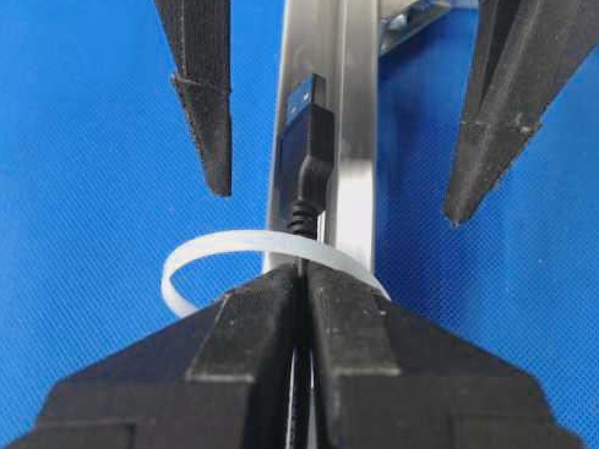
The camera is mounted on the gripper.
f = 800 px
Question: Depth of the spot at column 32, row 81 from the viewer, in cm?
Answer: Around 26.9 centimeters.

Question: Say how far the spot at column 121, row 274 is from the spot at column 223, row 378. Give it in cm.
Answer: Around 14.6 centimeters.

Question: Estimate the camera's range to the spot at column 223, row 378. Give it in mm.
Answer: Around 97 millimeters.

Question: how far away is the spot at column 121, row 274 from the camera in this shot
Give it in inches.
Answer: Around 9.3 inches.

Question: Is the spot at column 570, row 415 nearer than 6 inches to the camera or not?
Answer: Nope.

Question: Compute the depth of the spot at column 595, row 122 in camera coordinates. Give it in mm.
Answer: Around 266 millimeters.

